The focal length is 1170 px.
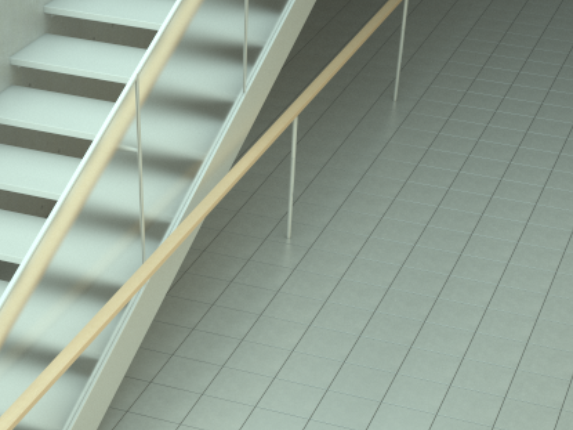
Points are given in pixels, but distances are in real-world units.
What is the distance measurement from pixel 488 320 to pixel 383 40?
503 centimetres

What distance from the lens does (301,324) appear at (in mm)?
7571

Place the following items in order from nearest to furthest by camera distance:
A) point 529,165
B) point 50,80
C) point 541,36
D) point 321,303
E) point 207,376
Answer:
point 207,376
point 321,303
point 50,80
point 529,165
point 541,36

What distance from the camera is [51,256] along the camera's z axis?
18.0 ft

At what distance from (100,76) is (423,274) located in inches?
93.0

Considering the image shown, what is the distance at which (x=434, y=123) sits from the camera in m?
10.5

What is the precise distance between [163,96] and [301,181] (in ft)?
10.1

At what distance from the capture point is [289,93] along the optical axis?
1101cm

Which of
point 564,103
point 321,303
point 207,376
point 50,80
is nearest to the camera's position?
point 207,376

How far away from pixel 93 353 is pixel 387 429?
1687mm

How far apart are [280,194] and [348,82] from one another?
2322 mm

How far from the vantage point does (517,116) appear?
10.7 m

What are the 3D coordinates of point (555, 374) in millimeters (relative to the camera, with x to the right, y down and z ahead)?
(1594, 888, 7174)

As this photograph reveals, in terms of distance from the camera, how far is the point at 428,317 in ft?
25.3

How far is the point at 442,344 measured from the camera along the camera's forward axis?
24.3 feet

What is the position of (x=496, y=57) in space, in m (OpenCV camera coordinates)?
(1.87, -1.29, 11.97)

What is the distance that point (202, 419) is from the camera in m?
6.58

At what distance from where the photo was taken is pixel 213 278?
8.05 m

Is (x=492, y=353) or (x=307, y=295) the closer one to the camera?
(x=492, y=353)

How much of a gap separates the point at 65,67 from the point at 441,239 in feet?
8.91

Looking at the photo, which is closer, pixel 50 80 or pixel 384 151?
pixel 50 80

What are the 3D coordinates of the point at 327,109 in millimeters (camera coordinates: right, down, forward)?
(332, -790, 10708)

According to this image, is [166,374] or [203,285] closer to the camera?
[166,374]
